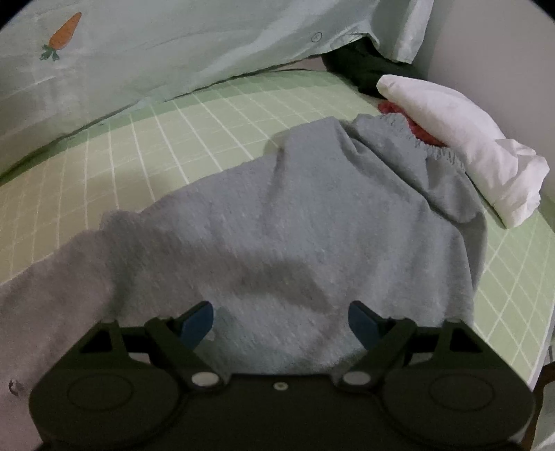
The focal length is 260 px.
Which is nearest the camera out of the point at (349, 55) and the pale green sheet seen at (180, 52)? The pale green sheet seen at (180, 52)
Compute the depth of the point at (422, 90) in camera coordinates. 335 millimetres
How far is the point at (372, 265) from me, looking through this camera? 190 millimetres
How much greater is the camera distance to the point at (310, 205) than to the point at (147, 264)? 50 millimetres
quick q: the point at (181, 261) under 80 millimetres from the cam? Nope
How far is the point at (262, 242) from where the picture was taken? 191 millimetres
